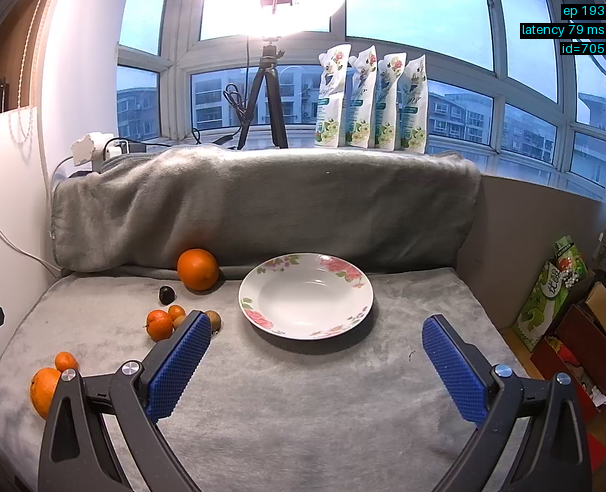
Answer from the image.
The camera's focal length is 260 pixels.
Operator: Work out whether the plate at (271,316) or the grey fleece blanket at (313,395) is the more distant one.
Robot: The plate.
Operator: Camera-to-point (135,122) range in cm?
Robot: About 76.4 cm.
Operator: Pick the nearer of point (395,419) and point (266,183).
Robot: Point (395,419).
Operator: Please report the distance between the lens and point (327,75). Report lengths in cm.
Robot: About 45.4 cm.
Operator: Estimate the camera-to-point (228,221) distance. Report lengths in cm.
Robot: About 36.3 cm.
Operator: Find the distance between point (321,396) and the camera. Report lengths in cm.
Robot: About 22.6 cm.
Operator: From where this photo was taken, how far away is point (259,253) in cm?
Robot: About 40.5 cm.
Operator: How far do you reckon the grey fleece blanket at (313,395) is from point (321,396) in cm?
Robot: About 0.8 cm.
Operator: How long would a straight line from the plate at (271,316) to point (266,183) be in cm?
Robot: About 18.1 cm.
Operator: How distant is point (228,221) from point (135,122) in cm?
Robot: About 82.3 cm.
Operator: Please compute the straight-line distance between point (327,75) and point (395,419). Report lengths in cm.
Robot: About 59.3 cm.
